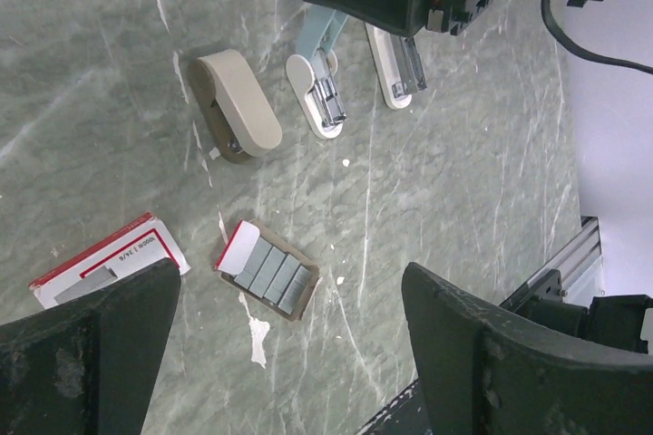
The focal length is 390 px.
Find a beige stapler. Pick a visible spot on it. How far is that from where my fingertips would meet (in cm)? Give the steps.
Where the fingertips would meet: at (288, 266), depth ≈ 14.9 cm
Beige stapler: at (234, 106), depth ≈ 21.7 cm
Forward = object depth - fingertip depth = 21.7 - 14.9 = 6.8 cm
Right of the fingertips ≈ -3.3 cm
Down from the fingertips ≈ -8.0 cm
Total distance = sqrt(forward^2 + right^2 + down^2) = sqrt(6.8^2 + (-3.3)^2 + (-8.0)^2) = 11.0 cm
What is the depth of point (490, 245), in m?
0.456
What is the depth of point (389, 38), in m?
0.319
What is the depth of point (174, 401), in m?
0.238
